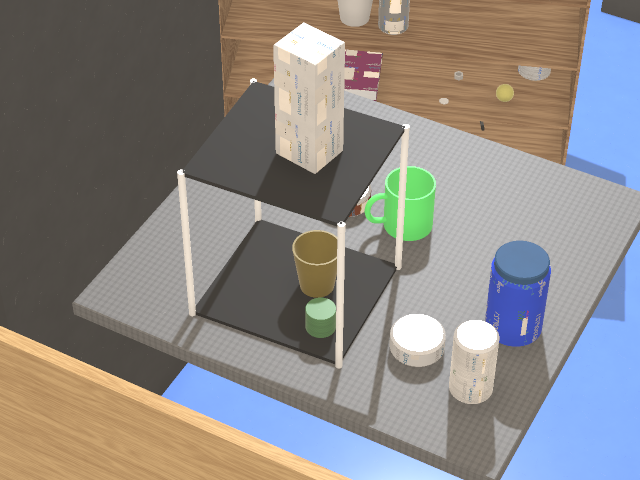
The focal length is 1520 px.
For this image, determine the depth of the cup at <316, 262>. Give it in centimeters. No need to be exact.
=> approx. 244 centimetres
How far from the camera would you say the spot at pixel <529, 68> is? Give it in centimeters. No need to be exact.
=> approx. 342 centimetres
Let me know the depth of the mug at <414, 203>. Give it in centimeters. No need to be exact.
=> approx. 246 centimetres
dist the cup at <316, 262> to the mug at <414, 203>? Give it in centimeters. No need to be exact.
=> approx. 19 centimetres
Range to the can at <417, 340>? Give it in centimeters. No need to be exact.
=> approx. 232 centimetres
